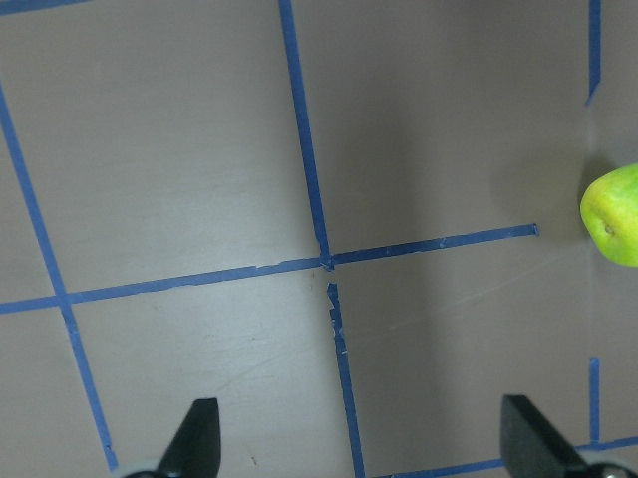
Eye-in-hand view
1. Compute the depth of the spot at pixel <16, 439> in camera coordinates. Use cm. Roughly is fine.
45
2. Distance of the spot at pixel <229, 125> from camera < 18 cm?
No.
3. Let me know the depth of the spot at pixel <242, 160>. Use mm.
388
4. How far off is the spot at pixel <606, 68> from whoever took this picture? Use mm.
377
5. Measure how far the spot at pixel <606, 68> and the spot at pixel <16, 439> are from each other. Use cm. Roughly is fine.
63
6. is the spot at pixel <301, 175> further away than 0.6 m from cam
No.
